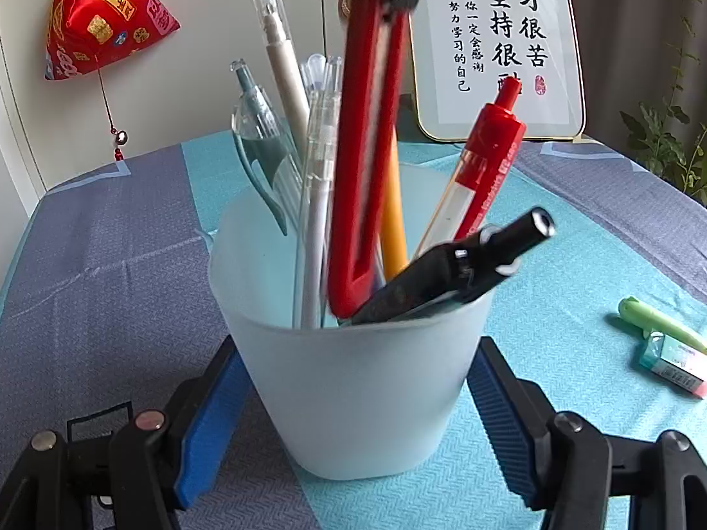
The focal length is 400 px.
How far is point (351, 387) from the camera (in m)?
0.08
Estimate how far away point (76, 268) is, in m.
0.22
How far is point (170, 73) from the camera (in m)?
0.49
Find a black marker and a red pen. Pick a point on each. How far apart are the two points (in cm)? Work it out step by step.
Black marker: at (452, 271), depth ≈ 6.0 cm
Red pen: at (484, 169), depth ≈ 9.2 cm
Offset in the image plane ≈ 2.7 cm
Depth offset = 9.2 - 6.0 = 3.2 cm
Distance = sqrt(offset in the image plane^2 + depth offset^2) = sqrt(2.7^2 + 3.2^2) = 4.2 cm
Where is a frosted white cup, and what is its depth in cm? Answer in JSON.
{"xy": [362, 387], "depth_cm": 8.4}
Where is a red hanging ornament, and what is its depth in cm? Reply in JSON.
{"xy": [105, 8], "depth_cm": 30.9}
